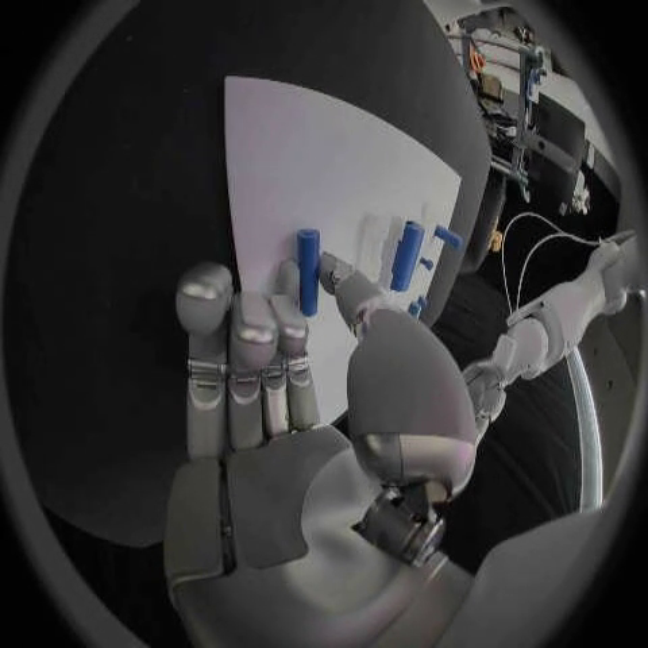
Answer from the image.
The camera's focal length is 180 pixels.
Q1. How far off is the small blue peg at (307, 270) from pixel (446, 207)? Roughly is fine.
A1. About 28 centimetres

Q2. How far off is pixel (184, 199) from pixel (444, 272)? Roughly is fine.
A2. About 55 centimetres

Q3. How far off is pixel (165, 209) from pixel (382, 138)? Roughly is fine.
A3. About 15 centimetres

